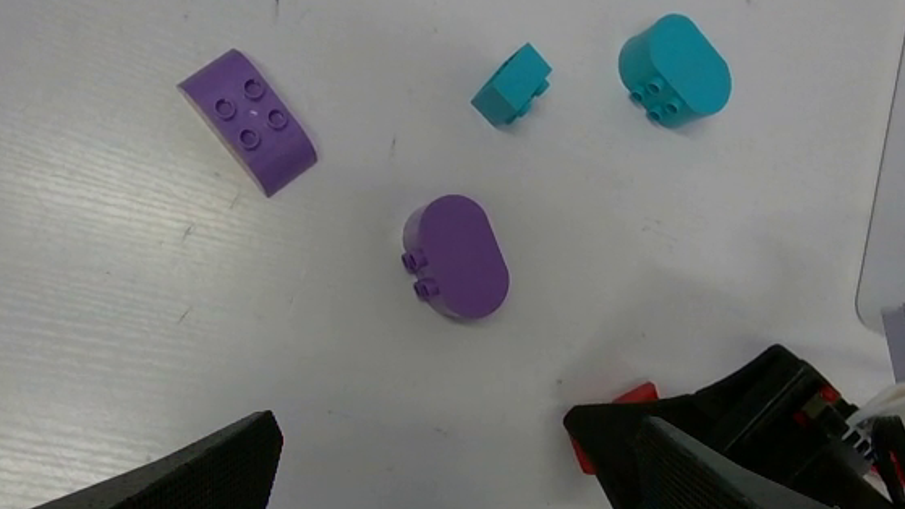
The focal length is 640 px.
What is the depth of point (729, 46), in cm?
40.0
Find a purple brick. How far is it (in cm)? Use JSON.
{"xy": [229, 89], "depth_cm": 28.1}
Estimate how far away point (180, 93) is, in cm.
29.0
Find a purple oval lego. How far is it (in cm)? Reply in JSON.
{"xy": [458, 265], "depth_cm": 31.3}
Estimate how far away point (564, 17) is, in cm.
35.7
